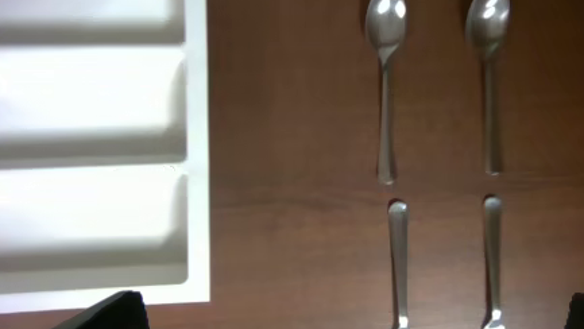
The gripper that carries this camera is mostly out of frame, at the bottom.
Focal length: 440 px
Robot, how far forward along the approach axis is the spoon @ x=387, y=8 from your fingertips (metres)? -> About 0.379 metres
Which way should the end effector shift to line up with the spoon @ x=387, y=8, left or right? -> Right
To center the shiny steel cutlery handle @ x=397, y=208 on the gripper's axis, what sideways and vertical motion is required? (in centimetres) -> Right by 4.3 centimetres, then down by 16.1 centimetres
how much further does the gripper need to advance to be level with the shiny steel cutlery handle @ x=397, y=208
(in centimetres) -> About 30.5 centimetres
